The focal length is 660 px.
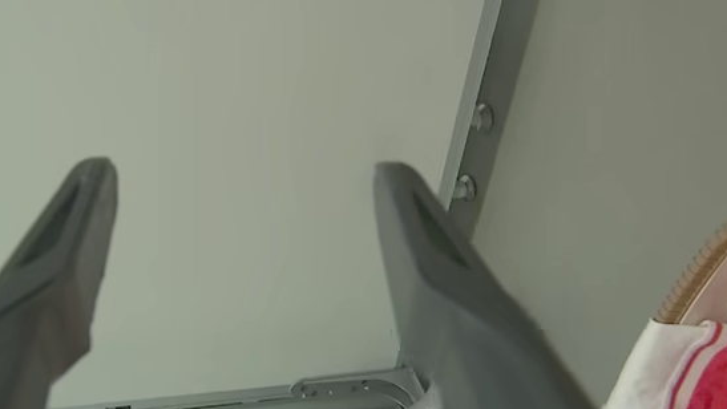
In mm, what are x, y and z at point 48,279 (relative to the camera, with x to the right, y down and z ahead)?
(-40, 10, 79)

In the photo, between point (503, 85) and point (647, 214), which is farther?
point (503, 85)

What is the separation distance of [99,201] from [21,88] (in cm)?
59.3

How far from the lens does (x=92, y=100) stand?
62.7 centimetres

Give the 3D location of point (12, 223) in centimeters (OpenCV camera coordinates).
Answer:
(-38.3, 2.6, 66.6)

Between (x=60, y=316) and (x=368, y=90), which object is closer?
(x=60, y=316)

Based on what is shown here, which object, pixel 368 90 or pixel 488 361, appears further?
pixel 368 90

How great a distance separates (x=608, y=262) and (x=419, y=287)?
2.169ft

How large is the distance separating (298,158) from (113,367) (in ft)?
1.242

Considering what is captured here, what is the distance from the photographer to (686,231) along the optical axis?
24.28 inches

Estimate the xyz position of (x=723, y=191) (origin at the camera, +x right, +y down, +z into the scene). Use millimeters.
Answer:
(279, -13, 579)

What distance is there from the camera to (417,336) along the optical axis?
0.303 feet

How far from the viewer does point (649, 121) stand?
637 mm

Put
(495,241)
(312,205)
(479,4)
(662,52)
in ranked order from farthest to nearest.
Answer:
(495,241) > (312,205) > (479,4) > (662,52)

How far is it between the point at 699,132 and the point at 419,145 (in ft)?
0.954

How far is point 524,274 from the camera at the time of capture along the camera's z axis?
0.839 m

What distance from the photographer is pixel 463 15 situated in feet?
2.349

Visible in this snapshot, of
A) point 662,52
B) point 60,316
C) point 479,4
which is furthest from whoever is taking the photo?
point 479,4

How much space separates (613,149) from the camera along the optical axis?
2.241 feet

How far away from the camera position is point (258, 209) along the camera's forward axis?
2.539 feet

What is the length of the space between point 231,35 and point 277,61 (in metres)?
0.059

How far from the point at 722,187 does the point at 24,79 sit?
24.42 inches

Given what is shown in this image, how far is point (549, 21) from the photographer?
0.744 meters
